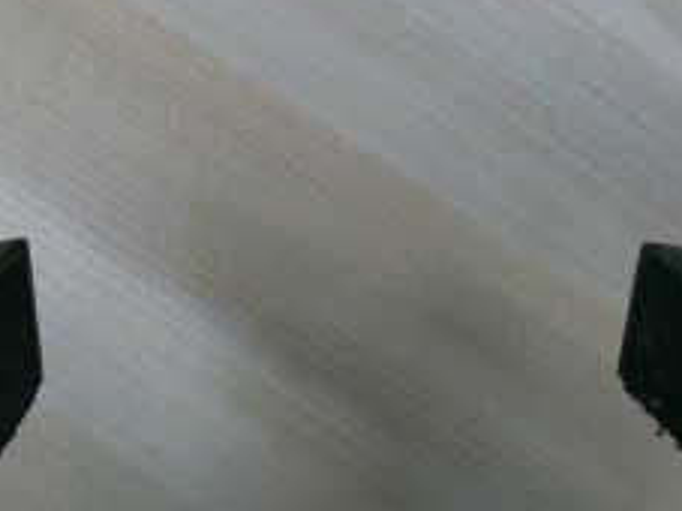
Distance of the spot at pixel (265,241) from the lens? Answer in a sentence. The camera is separated from the spot at pixel (265,241) by 13.4 centimetres.
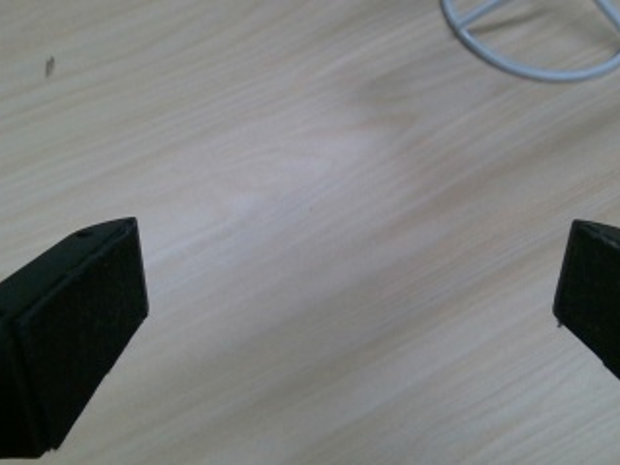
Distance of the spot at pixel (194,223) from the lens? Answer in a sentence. The camera is separated from the spot at pixel (194,223) by 23.9 centimetres.
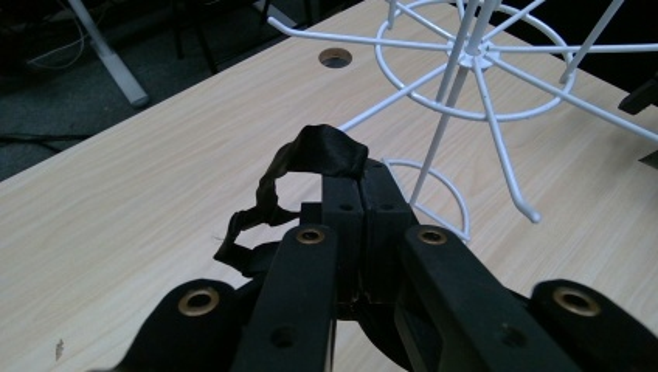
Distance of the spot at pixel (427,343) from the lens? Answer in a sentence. The camera is separated from the spot at pixel (427,343) by 7.1 centimetres.
